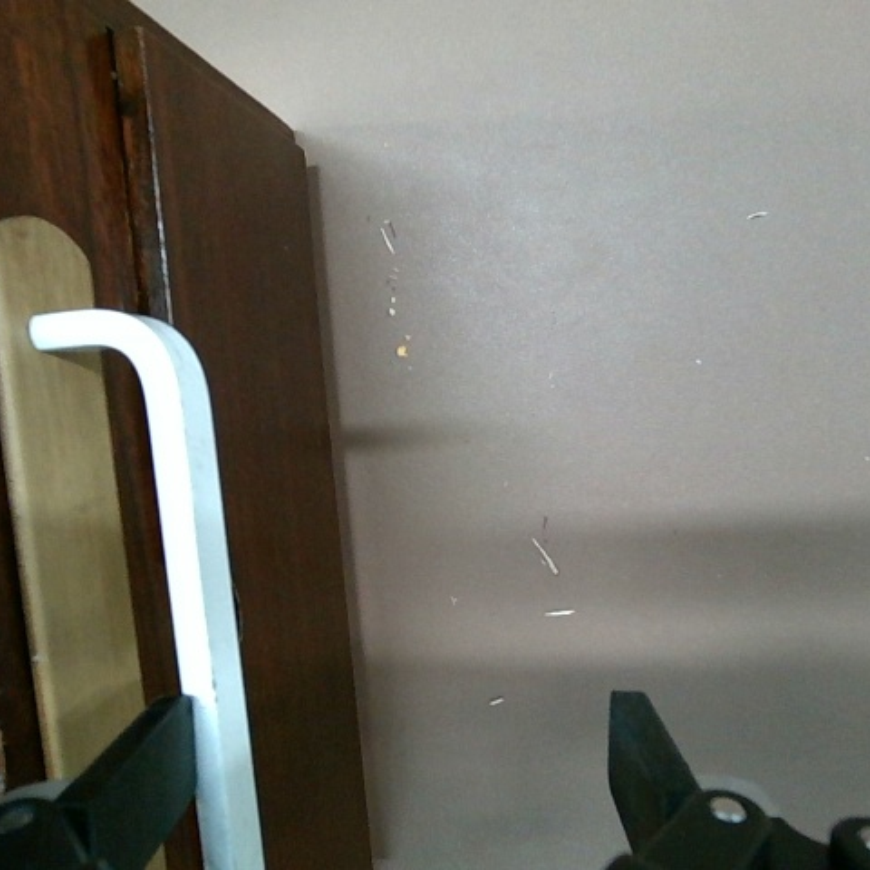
To line the gripper up with the white handle, it should move 4.3 cm to the left and 7.6 cm up.
